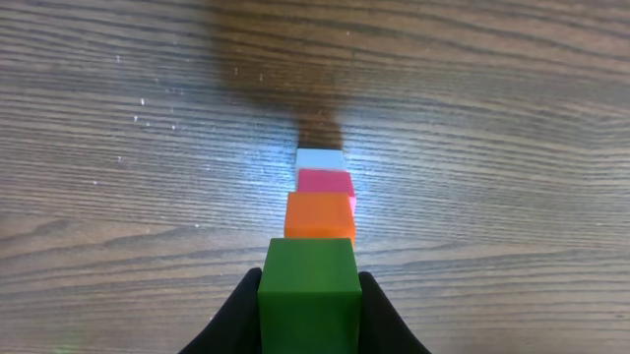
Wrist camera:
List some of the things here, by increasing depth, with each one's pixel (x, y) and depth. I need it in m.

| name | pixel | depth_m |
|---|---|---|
| orange block | [308, 214] | 0.116 |
| pink block | [309, 180] | 0.144 |
| light blue block | [306, 158] | 0.169 |

